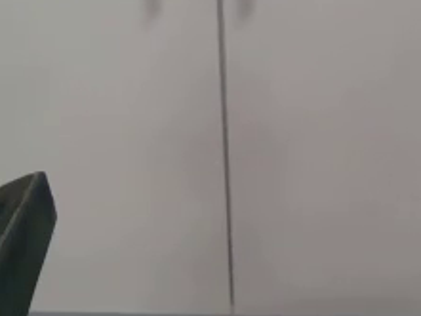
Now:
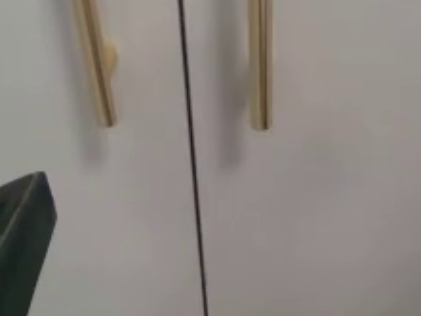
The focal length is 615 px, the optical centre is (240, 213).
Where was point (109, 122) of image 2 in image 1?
out of view
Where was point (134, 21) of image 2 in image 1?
out of view
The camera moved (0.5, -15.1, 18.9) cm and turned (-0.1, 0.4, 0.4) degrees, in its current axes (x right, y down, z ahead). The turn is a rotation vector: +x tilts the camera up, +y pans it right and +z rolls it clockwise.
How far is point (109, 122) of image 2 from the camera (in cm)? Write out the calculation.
In image 1: out of view, so can't triangulate
Depth ≈ 29.4 cm
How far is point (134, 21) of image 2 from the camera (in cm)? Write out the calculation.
In image 1: out of view, so can't triangulate
Depth ≈ 26.4 cm
